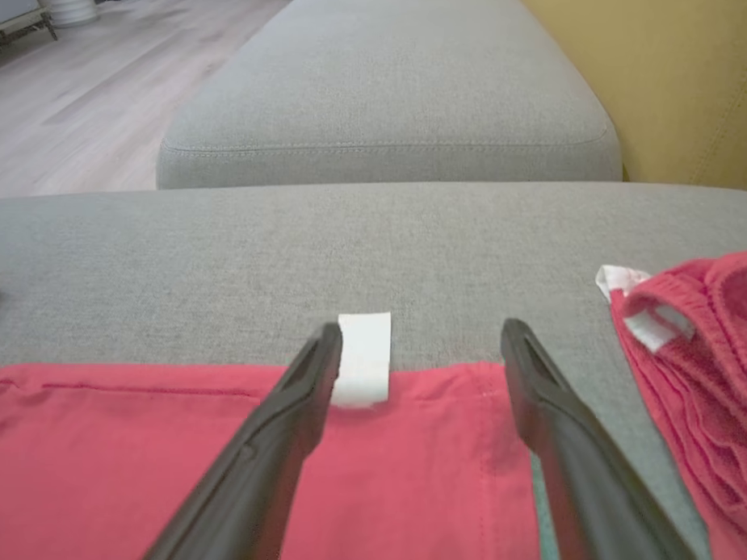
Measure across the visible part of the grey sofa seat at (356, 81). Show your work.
True size ≈ 48.6 cm
Opposite edges: (204, 84), (581, 77)
Size in the image = √((581 - 204)² + (84 - 77)²) = 377 px
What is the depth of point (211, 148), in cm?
42.5
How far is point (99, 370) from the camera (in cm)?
16.3
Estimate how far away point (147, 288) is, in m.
0.205
